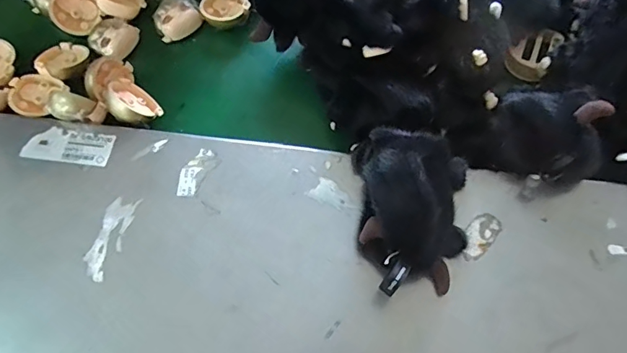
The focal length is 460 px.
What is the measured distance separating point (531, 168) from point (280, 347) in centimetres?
24.4

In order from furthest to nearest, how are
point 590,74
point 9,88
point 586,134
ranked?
1. point 9,88
2. point 590,74
3. point 586,134

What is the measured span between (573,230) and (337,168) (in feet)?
0.638

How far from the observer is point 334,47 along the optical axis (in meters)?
0.406

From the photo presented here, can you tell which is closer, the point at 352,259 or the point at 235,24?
the point at 352,259

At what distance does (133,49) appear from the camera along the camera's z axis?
1.573 feet

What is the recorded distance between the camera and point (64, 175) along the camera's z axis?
398 millimetres

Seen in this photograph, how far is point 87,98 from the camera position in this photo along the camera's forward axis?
1.371ft

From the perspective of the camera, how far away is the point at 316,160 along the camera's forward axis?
0.400 meters

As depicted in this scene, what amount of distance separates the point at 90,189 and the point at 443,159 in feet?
0.966

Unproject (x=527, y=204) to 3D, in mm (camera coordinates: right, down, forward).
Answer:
(177, 23, 381)

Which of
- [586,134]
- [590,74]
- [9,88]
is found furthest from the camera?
[9,88]

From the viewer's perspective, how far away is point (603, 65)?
383 mm

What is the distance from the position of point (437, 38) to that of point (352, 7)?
3.37 inches

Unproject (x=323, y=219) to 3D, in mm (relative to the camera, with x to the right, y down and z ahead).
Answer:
(8, 35, 375)

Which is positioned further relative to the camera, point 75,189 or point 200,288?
point 75,189

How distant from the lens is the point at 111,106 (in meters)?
0.422

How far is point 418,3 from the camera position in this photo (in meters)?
0.396

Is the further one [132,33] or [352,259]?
[132,33]

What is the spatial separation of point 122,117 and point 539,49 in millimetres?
402

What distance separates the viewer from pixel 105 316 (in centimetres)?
35.0

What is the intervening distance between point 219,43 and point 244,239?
0.768 feet

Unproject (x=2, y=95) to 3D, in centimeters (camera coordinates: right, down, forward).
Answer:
(-29.3, -7.7, 43.5)
